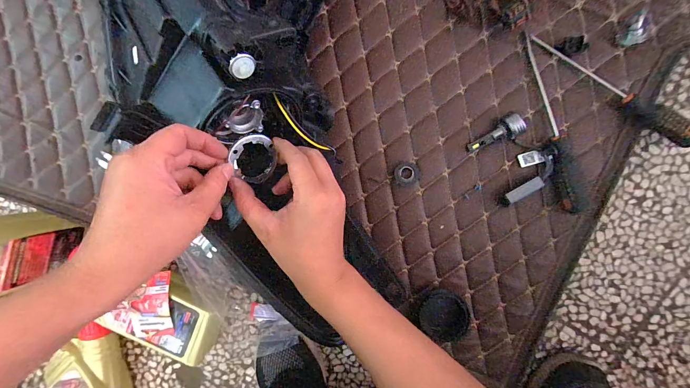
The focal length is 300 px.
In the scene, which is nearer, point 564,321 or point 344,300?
point 344,300

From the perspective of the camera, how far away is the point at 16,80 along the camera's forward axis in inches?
18.48

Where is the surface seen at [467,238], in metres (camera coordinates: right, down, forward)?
(0.181, 0.065, 0.440)

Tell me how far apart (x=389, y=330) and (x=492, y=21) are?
397mm

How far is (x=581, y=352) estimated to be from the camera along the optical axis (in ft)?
1.454

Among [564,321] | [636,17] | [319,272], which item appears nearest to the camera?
[319,272]

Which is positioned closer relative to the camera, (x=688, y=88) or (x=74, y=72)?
(x=688, y=88)

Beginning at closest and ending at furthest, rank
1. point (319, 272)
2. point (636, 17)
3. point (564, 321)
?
1. point (319, 272)
2. point (636, 17)
3. point (564, 321)

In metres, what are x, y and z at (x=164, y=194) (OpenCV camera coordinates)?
(-0.132, 0.000, 0.218)

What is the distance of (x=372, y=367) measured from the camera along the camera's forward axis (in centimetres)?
26.4

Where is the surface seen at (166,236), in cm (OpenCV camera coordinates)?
(-13.0, 3.1, 21.8)

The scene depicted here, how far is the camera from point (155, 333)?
43.1 cm

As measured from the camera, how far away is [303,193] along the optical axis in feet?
0.848

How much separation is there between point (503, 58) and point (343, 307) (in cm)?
38.5

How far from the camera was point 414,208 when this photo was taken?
1.453ft

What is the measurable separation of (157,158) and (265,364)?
14.66 inches

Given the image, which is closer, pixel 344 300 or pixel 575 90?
pixel 344 300

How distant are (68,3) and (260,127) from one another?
16.50 inches

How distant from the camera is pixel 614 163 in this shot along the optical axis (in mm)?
414

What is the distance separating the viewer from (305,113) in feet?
1.091

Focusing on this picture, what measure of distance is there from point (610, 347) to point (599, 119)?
334 millimetres

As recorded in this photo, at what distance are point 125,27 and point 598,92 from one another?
571 mm

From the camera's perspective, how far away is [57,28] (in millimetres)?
468
